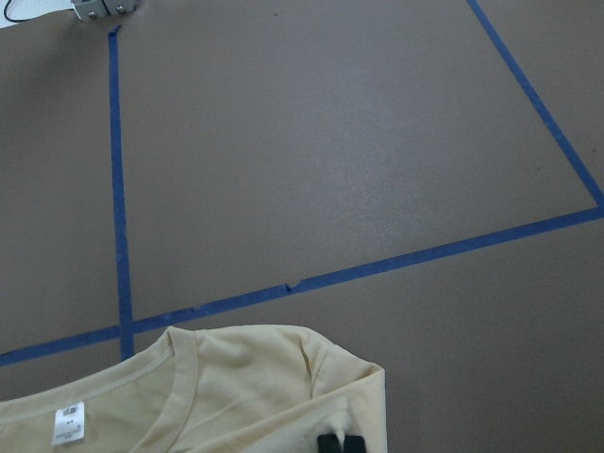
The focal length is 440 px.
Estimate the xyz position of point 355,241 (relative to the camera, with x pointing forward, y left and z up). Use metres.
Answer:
(0.357, -0.043, -0.013)

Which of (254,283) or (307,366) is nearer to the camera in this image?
(307,366)

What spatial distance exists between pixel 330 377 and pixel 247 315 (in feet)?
0.259

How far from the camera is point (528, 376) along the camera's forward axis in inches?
11.82

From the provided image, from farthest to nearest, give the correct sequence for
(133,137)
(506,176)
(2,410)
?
(133,137)
(506,176)
(2,410)

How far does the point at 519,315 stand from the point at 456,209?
3.77 inches

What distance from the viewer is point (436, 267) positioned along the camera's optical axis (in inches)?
13.46

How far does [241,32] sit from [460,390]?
0.415 meters

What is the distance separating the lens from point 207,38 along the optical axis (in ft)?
1.584

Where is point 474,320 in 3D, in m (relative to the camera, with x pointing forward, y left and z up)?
(0.321, -0.126, -0.070)

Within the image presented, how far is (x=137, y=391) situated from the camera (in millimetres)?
307

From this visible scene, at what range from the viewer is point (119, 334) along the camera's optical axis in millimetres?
333

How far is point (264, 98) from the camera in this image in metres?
0.436

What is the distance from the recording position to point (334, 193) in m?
0.379

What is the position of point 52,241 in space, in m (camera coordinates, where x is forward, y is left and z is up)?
(0.374, 0.215, -0.014)

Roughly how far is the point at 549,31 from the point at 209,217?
1.309 ft

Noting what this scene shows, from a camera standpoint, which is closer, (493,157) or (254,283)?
(254,283)

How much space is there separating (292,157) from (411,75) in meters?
0.152

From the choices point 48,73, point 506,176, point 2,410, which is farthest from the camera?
point 48,73

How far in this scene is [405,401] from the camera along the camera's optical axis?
29.8 cm

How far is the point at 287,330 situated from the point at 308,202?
113mm

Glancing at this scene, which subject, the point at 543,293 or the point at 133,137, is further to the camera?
the point at 133,137

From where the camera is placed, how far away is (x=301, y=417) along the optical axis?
283 mm
